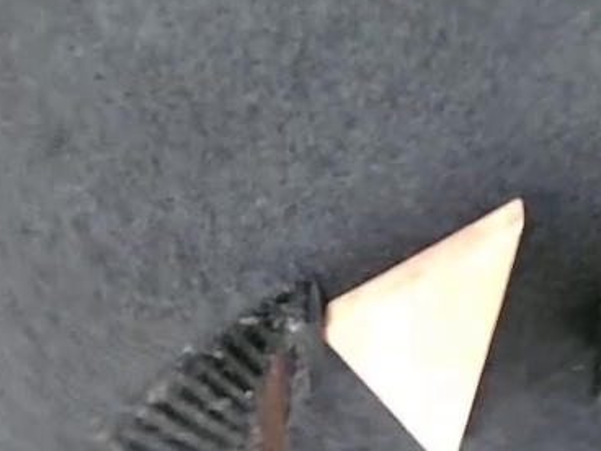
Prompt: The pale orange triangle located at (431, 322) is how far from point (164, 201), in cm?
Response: 4.5

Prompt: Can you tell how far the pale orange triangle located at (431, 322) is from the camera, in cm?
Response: 11.6

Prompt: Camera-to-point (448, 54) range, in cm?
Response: 9.7

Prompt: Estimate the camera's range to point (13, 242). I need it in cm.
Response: 11.5

